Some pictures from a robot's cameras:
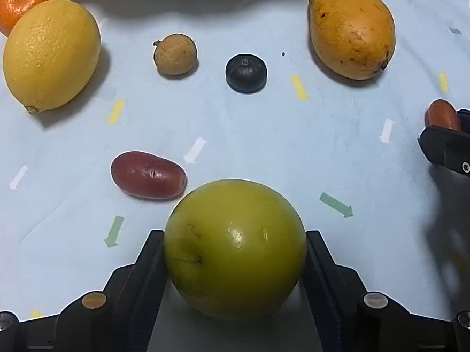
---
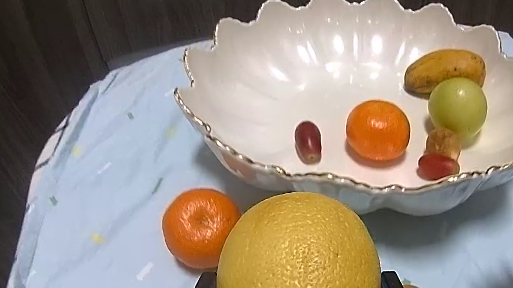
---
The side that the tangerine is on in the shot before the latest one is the left.
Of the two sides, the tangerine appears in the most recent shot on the right.
